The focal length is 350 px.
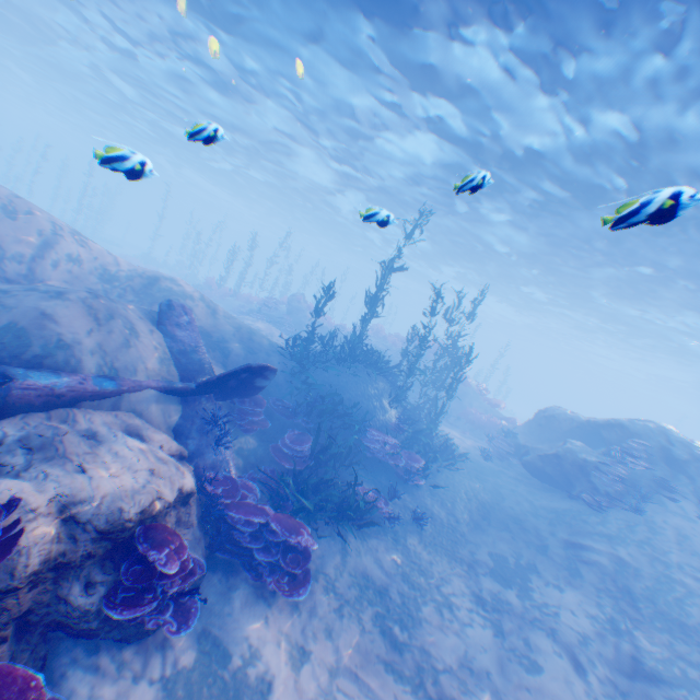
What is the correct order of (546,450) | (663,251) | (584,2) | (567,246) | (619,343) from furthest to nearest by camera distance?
(619,343)
(567,246)
(663,251)
(546,450)
(584,2)

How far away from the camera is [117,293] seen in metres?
10.4

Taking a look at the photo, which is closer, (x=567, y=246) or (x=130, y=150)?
(x=130, y=150)

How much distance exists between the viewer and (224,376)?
26.3ft

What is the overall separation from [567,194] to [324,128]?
12966mm

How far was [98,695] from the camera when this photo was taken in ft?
14.1

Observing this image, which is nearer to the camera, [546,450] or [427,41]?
[427,41]

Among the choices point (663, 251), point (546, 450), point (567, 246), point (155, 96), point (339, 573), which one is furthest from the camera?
point (155, 96)

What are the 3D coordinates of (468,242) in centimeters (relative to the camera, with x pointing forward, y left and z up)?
(2784, -944, 857)

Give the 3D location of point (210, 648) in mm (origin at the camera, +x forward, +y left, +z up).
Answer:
(5367, 2138, -4570)

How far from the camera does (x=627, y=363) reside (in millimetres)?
49781

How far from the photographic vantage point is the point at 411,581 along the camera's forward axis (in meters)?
8.19

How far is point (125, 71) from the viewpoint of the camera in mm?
23500

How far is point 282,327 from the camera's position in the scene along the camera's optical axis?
23.2 m

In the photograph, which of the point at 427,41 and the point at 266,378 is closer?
the point at 266,378

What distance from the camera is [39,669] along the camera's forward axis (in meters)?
4.11

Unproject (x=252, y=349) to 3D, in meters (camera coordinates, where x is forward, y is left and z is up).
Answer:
(11.86, 3.32, 0.02)

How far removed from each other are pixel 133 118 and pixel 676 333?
51.8 m

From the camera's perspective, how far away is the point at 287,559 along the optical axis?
640 cm

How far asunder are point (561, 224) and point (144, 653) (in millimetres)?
22715

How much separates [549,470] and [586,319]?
28585 mm

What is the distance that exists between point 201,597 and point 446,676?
497 centimetres

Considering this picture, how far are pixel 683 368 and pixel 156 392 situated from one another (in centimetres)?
5120
